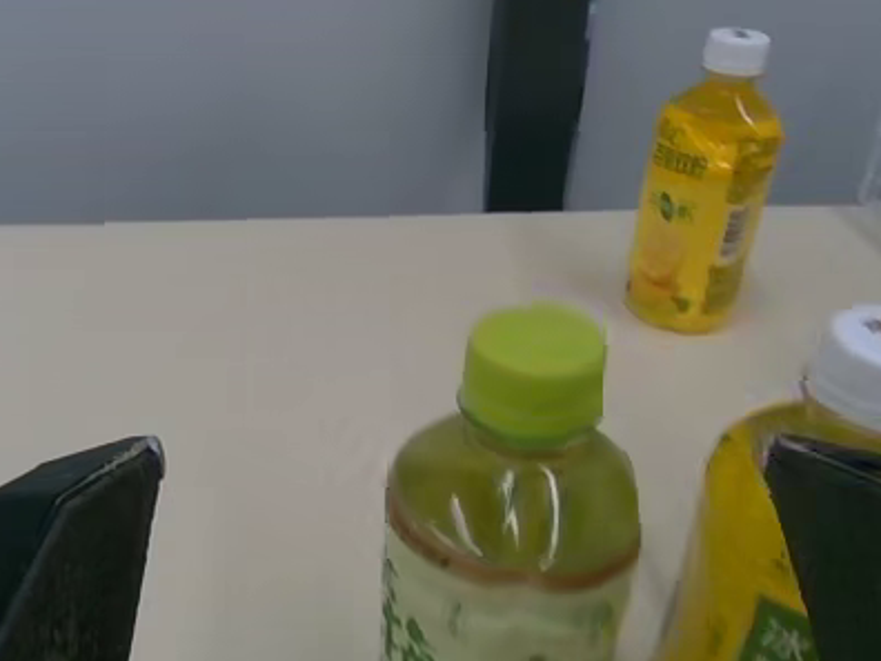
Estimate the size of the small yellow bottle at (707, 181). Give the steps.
True size ≈ 15.9 cm
Endpoints: (672, 331), (743, 30)
Apparent size = sqrt((743 - 672)^2 + (331 - 30)^2) = 309 px
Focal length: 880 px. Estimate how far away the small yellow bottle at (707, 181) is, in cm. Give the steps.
Depth = focal length * true size / apparent size = 880 * 15.9 / 309 = 45.3 cm
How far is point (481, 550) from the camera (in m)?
0.190
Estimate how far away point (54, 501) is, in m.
0.076
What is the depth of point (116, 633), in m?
0.084
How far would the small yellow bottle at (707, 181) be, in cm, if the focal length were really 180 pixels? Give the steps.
Depth = focal length * true size / apparent size = 180 * 15.9 / 309 = 9.3 cm
